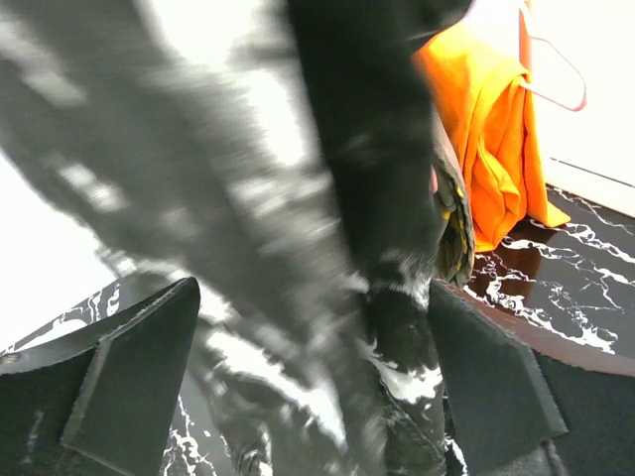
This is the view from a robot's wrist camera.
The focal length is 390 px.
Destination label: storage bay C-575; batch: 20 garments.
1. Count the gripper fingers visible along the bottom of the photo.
There are two gripper fingers.
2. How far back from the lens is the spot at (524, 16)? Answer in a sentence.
The estimated depth of the spot at (524, 16) from the camera is 45.4 cm.
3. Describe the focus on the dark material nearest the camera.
Blurry and out of focus.
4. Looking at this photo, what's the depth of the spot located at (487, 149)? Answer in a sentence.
Relative to the camera, the spot located at (487, 149) sits at a depth of 42.5 cm.
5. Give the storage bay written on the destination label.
C-575
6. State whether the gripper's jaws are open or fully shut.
The jaws are open, with a wide gap between them.
